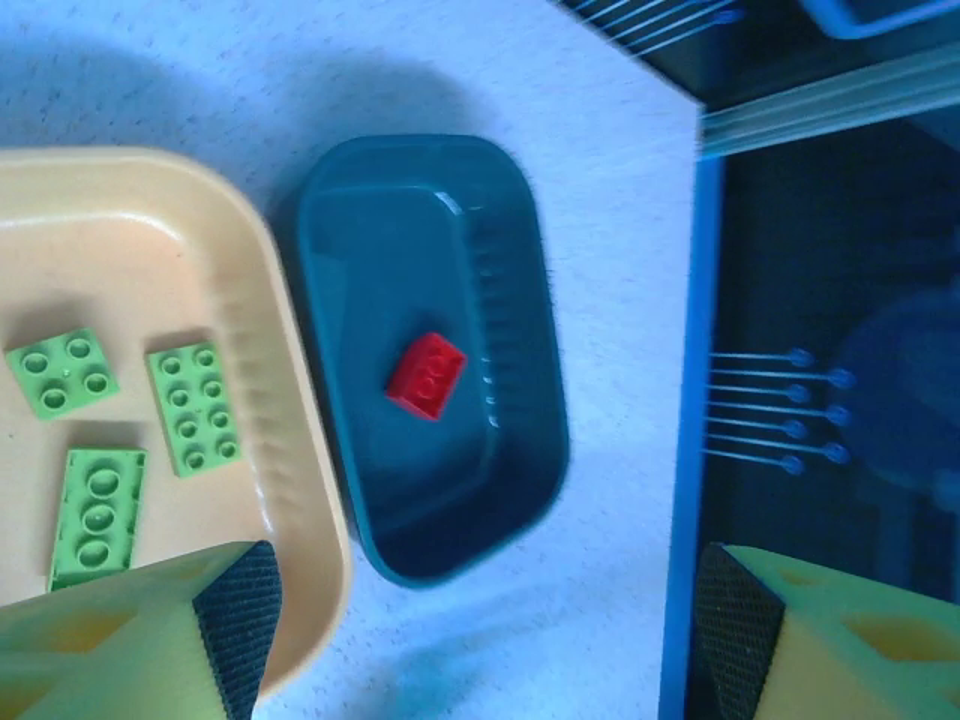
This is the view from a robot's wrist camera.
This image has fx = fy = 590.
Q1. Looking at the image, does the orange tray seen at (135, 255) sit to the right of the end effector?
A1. No.

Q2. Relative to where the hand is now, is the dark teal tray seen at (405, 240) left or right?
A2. Left.

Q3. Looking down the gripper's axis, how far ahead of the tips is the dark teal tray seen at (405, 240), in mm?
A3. Roughly 304 mm.

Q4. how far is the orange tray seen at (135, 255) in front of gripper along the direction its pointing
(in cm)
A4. Roughly 19.9 cm.

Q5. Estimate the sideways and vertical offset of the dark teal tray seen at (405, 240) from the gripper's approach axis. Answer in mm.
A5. 55 mm to the left / 31 mm down.

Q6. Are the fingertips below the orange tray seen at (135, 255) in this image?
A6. Yes.

